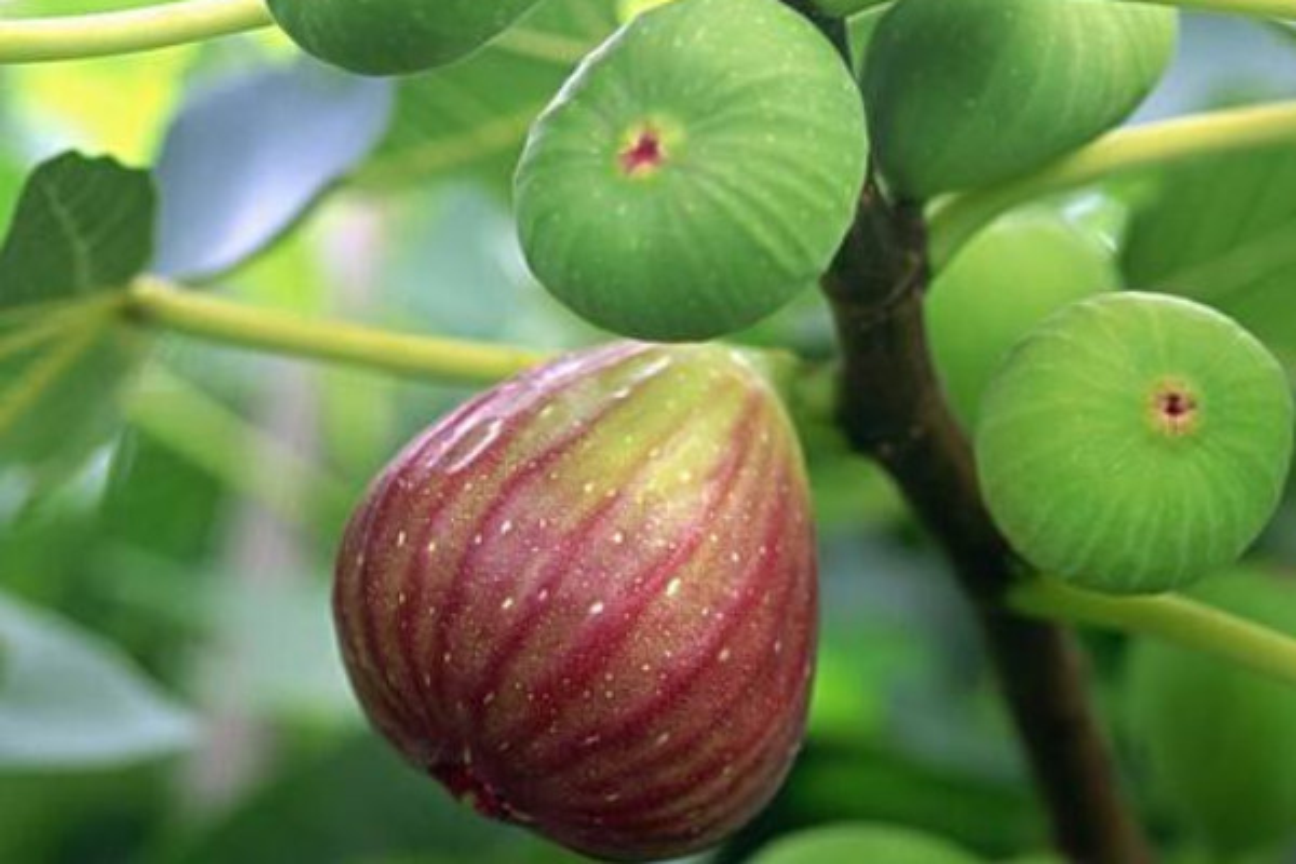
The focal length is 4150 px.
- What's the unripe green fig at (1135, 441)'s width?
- Roughly 33 mm.
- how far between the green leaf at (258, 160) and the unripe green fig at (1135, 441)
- Roughly 177 mm.
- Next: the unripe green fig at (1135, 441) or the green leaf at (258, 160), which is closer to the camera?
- The unripe green fig.
